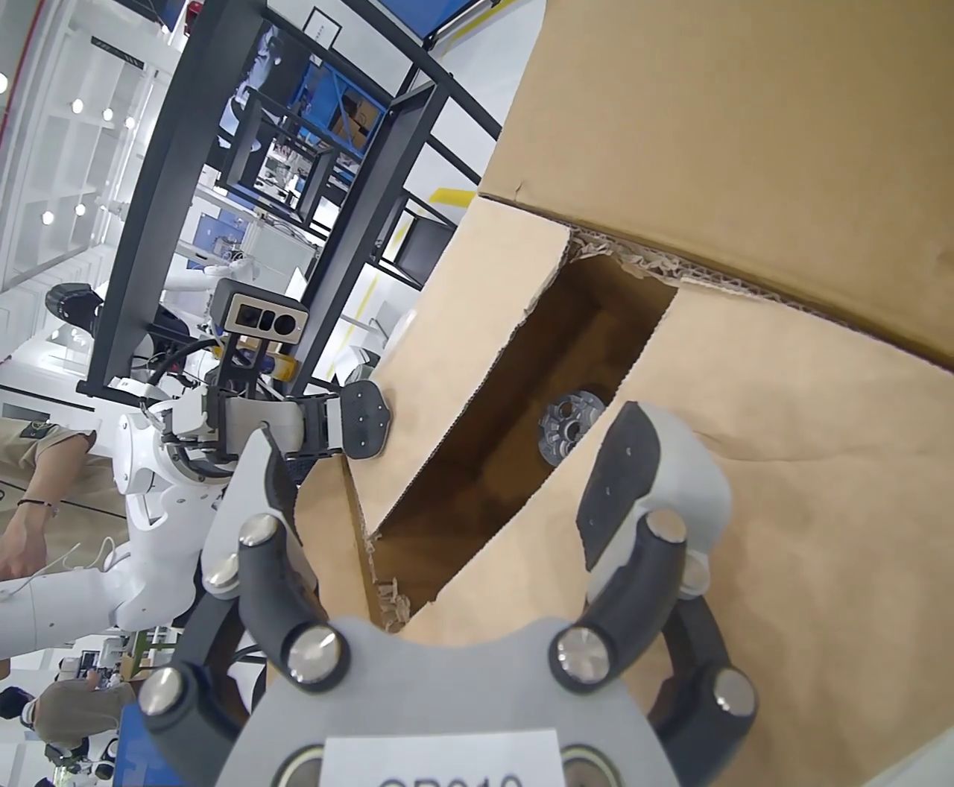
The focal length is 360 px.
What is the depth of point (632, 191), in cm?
14.5
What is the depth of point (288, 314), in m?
0.28
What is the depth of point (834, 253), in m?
0.09
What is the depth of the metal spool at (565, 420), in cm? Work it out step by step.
Actual span ≈ 5.7 cm
Opposite edges: (540, 451), (589, 392)
Apparent span = sqrt((589 - 540)^2 + (451 - 392)^2) = 77 px
Distance from the camera = focal length * actual span / apparent span = 360 * 5.7 / 77 = 26.6 cm
